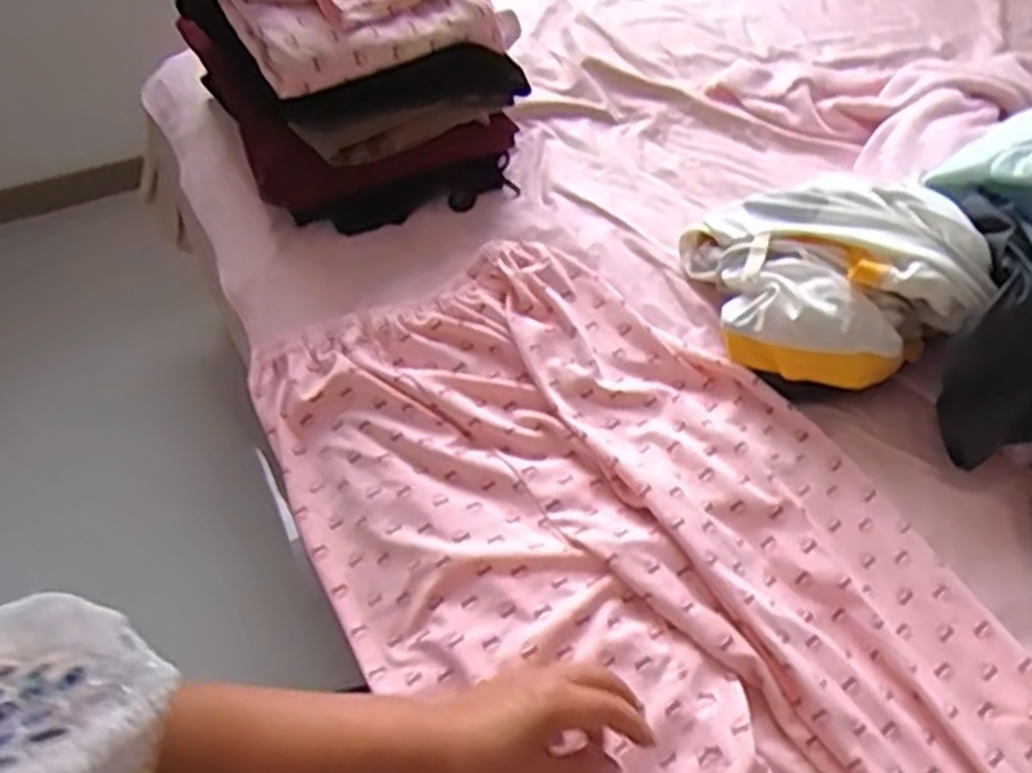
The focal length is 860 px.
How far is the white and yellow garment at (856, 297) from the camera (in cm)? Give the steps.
Edges: (681, 266), (993, 266)
Real span ≈ 27.4 cm
Span in pixels = 993 - 681 = 312 px
Depth = focal length · real span / span in pixels = 860 · 27.4 / 312 = 75.5 cm
